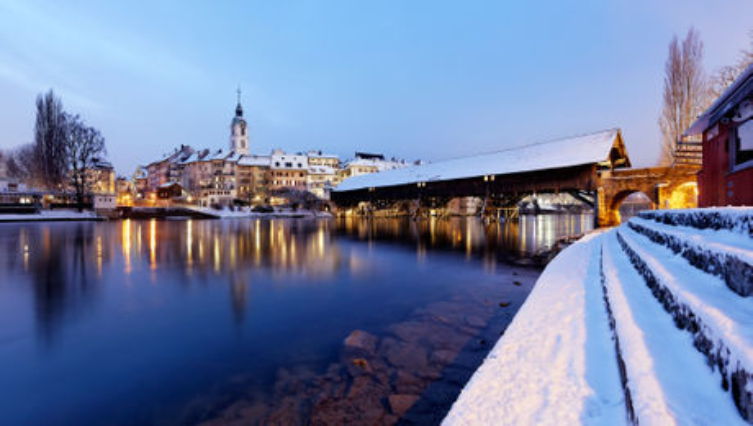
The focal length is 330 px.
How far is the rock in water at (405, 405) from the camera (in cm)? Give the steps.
Opposite edges: (388, 398), (419, 398)
Physical size ≈ 33.3 cm
Size in pixels = 419 - 388 = 31 px
Depth = focal length * physical size / size in pixels = 330 * 33.3 / 31 = 354.5 cm
